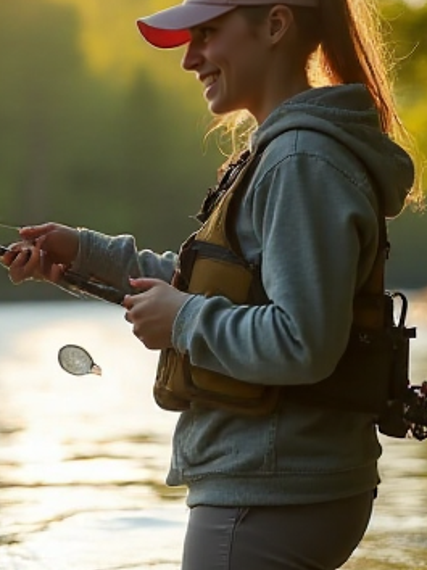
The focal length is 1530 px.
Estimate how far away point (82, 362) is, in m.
2.846
